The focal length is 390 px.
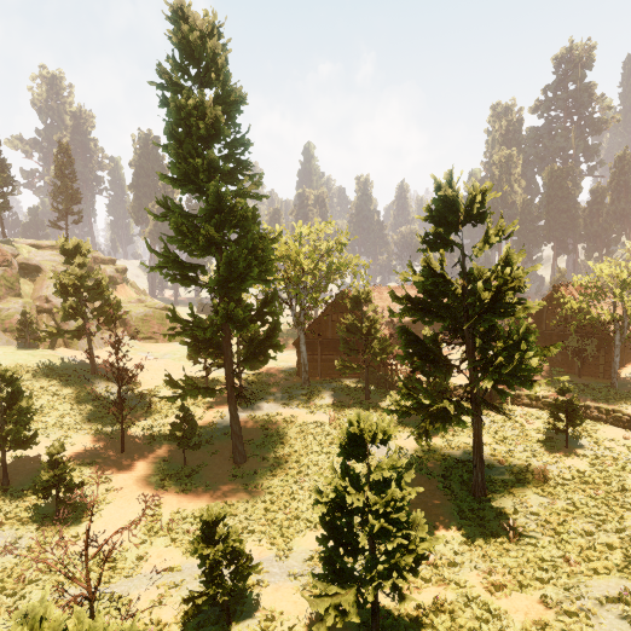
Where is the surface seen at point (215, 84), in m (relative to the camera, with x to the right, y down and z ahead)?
(-4.97, -11.54, 19.53)

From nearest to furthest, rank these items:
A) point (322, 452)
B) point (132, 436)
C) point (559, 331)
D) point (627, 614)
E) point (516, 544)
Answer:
1. point (627, 614)
2. point (516, 544)
3. point (322, 452)
4. point (132, 436)
5. point (559, 331)

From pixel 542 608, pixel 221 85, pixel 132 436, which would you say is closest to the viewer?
pixel 542 608

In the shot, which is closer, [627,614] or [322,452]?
[627,614]

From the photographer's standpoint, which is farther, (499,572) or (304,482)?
(304,482)

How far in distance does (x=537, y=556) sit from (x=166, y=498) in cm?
1667

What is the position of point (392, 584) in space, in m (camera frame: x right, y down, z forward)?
(1.58, 5.52, 7.84)

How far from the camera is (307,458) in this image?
74.4ft

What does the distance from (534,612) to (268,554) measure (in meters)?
9.43

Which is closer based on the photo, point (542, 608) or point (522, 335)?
point (542, 608)

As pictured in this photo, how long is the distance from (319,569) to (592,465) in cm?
1486

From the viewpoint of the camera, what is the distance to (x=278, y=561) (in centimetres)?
1468

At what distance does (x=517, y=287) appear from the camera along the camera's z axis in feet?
46.3

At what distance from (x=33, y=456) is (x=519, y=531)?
25656mm

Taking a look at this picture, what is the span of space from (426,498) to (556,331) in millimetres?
25643

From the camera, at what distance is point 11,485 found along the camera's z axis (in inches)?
774

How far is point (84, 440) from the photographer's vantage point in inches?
993

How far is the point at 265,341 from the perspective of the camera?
81.2 feet

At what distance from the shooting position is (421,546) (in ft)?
31.0

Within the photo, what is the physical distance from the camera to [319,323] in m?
36.4

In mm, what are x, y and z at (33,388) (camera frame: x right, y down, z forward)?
(-21058, 5497, 29183)

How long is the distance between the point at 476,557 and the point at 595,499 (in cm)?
674

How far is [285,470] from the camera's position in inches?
853
